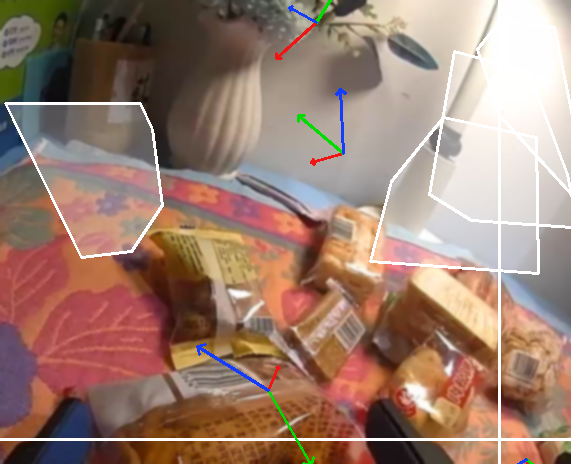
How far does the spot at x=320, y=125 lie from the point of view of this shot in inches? 17.3 inches.
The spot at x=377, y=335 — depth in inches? 9.1 inches.
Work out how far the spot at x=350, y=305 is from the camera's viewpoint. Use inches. 9.5 inches.
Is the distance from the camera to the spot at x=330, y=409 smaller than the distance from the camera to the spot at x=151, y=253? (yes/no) Yes.
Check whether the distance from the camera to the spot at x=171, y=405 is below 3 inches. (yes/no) No.
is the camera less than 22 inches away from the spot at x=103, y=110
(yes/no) Yes.
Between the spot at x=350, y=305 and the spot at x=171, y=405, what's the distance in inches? 6.4 inches.
